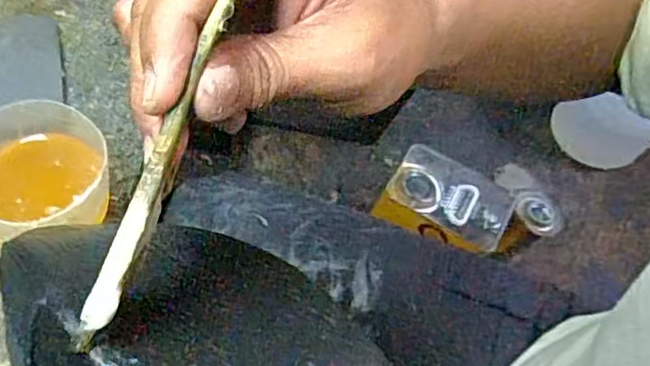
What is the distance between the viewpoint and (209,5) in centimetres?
16.4

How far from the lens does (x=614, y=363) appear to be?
1.127ft

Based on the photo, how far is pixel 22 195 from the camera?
39.8 centimetres

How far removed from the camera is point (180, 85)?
164 millimetres

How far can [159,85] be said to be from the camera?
0.161 m

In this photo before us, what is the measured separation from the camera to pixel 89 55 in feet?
1.631

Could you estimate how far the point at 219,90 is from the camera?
0.169 m

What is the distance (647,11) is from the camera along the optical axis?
0.358 meters

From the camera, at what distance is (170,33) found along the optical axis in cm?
16.0
